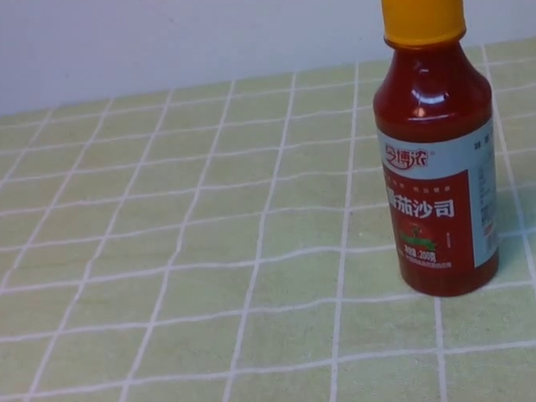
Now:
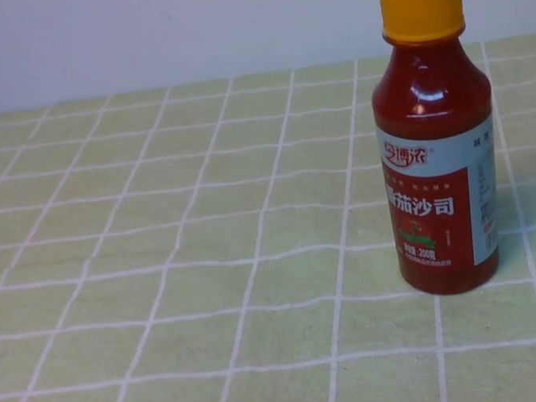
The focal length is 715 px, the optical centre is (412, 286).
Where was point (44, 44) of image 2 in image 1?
[46, 47]
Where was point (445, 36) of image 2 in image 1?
[447, 39]
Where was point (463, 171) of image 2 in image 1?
[463, 173]
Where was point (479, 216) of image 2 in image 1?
[479, 218]
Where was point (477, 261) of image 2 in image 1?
[477, 263]
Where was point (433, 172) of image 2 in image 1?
[434, 175]
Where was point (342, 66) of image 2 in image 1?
[343, 69]
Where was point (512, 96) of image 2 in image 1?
[512, 99]
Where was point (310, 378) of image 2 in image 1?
[311, 380]
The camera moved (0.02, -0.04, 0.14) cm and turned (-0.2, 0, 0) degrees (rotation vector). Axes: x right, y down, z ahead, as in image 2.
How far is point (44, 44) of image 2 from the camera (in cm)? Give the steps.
In image 1: (46, 47)
Lens distortion: small
With the camera's turn undone = (46, 47) rotated by (0.2, 0, 0) degrees = (46, 44)
Parallax in x = 46 − 44 = 2 px, too small to triangulate
Depth by eye ≈ 54.2 cm
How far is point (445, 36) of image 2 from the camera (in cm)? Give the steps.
In image 1: (447, 39)
Lens distortion: small
With the camera's turn undone = (447, 39) rotated by (0.2, 0, 0) degrees = (447, 36)
Parallax in x = 447 − 445 = 2 px, too small to triangulate
Depth by eye ≈ 27.2 cm
